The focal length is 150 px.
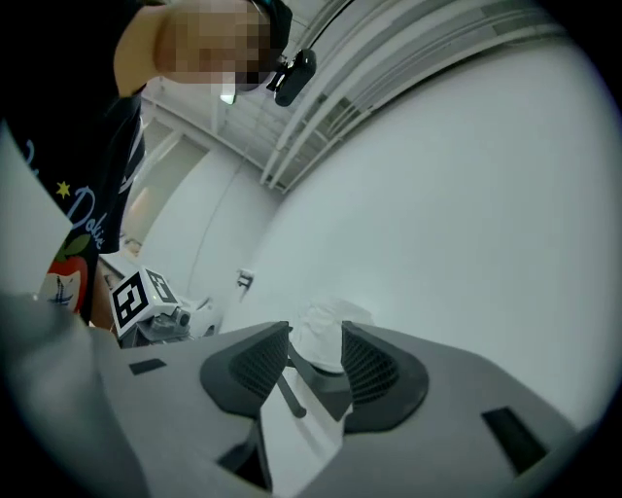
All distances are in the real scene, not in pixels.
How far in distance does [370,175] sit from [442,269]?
1.354 feet

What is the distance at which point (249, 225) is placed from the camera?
2.097m

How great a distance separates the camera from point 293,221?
3.509 feet

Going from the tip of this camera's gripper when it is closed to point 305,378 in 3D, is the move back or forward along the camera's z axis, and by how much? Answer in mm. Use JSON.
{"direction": "forward", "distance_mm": 46}

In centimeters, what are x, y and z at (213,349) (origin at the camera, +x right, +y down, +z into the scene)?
(-4.8, 5.0, 5.5)

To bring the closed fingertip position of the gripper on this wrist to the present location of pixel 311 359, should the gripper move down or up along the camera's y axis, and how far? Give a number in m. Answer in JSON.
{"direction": "down", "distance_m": 0.098}

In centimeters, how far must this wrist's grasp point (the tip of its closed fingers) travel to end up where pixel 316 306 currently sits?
11.3

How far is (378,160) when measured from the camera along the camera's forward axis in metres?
0.468

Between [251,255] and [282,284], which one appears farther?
[251,255]

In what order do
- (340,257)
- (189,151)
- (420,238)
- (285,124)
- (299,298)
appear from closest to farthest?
(420,238)
(340,257)
(299,298)
(285,124)
(189,151)

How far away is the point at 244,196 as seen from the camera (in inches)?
83.10

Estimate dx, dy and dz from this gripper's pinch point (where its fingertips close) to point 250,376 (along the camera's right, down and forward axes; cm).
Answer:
(-2.8, 2.0, -4.3)

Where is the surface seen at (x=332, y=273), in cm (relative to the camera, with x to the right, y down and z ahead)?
(5.5, 6.9, 38.7)

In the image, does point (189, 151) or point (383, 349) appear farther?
point (189, 151)

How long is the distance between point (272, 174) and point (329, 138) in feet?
4.003

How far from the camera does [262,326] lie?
0.097 metres

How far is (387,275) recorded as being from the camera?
0.247m

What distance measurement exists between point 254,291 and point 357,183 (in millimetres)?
989

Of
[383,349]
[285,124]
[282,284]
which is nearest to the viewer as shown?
[383,349]

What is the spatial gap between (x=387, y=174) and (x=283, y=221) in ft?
3.675

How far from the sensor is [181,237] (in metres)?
1.664

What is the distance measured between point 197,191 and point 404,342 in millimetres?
2641

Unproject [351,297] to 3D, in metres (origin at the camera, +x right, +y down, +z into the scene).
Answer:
(0.082, 0.103, 0.293)

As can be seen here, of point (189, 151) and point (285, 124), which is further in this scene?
point (189, 151)

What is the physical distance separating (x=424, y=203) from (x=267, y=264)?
103.5 centimetres

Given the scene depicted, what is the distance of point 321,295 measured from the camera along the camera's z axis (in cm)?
38.3

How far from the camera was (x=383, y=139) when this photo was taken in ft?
1.684
